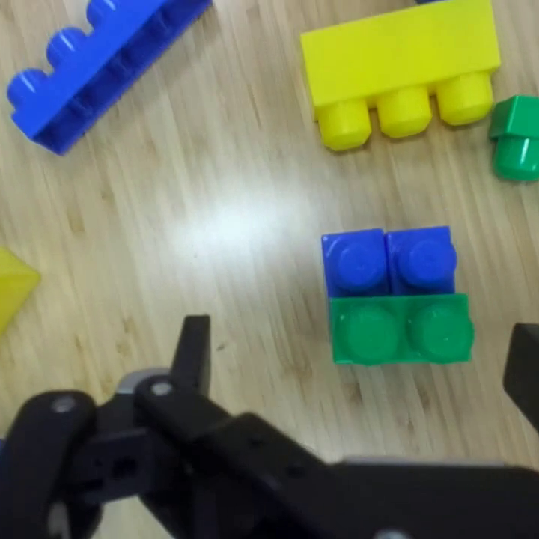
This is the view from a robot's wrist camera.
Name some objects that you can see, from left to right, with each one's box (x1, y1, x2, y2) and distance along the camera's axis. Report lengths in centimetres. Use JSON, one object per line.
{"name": "blue toy brick", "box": [7, 0, 211, 155], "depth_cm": 29.0}
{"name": "yellow toy brick", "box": [301, 0, 501, 150], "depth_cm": 27.9}
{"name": "blue toy brick", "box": [322, 228, 389, 298], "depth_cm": 25.8}
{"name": "green toy brick", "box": [330, 294, 474, 365], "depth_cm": 23.9}
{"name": "blue toy brick", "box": [386, 226, 457, 296], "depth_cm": 25.0}

